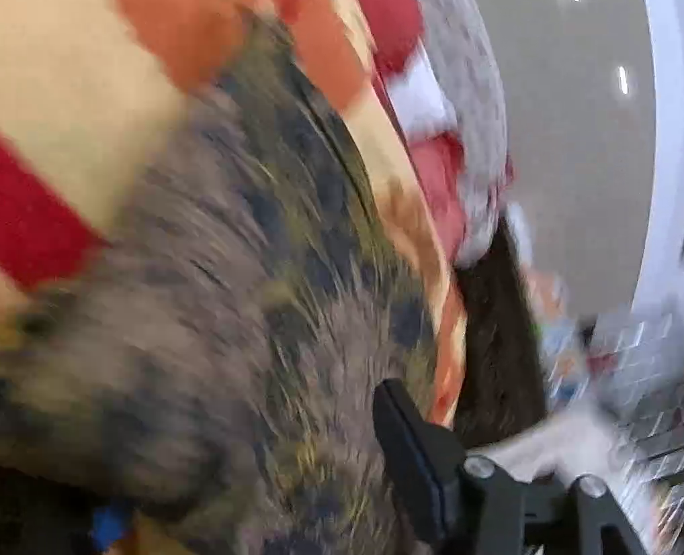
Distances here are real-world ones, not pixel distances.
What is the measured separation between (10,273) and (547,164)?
68.08 inches

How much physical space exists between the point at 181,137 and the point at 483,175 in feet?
3.983

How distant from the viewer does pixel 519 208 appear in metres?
1.648

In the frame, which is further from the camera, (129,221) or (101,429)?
(129,221)

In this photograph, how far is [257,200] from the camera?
0.162m

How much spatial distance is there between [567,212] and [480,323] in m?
0.722

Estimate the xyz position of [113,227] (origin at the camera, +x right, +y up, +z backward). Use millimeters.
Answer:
(-65, 15, -105)

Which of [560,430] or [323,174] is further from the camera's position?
[560,430]

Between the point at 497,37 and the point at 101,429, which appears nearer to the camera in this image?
the point at 101,429

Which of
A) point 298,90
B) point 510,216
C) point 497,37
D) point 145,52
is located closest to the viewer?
point 145,52

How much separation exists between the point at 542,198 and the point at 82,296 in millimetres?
1805

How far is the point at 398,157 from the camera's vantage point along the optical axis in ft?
1.310

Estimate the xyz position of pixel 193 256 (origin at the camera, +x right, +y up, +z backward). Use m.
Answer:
(-0.045, 0.006, -0.120)

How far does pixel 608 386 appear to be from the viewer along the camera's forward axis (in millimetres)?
2228

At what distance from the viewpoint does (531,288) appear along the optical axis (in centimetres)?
148.2

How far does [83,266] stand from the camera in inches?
3.69

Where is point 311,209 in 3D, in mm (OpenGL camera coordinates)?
(-17, 38, -227)

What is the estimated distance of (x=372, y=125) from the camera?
355 mm

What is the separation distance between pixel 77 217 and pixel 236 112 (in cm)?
9.2

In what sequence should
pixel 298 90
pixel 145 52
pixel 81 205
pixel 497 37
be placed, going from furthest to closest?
pixel 497 37 > pixel 298 90 > pixel 145 52 > pixel 81 205

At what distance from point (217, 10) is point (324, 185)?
0.124m

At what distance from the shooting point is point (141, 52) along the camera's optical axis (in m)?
0.124

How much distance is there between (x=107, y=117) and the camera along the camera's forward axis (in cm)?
10.9
